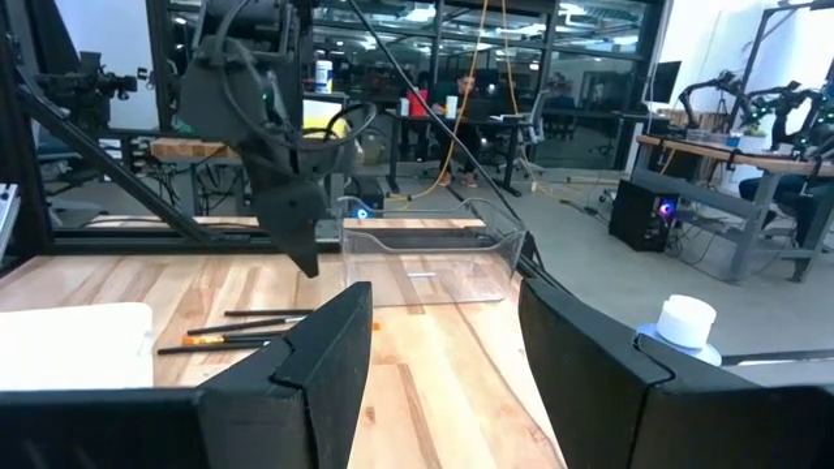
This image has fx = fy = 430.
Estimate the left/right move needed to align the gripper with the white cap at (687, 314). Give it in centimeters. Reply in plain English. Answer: Taken left-right from the claw, the white cap at (687, 314) is located 15.2 centimeters to the right.
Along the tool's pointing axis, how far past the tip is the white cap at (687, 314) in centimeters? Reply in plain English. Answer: Along where the gripper points, the separation between its tips and the white cap at (687, 314) is 12.3 centimeters.
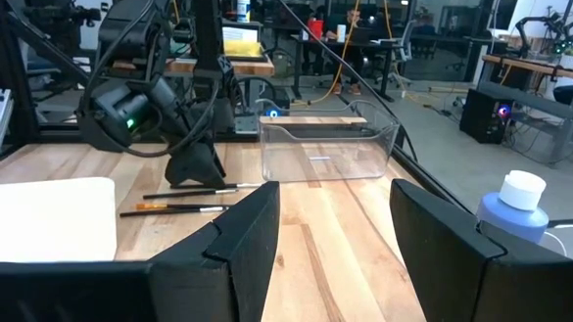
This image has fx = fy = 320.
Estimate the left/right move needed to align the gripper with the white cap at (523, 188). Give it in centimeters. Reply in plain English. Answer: Taken left-right from the claw, the white cap at (523, 188) is located 15.2 centimeters to the right.
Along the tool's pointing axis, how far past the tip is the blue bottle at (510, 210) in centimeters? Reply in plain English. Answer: Along where the gripper points, the separation between its tips and the blue bottle at (510, 210) is 12.1 centimeters.
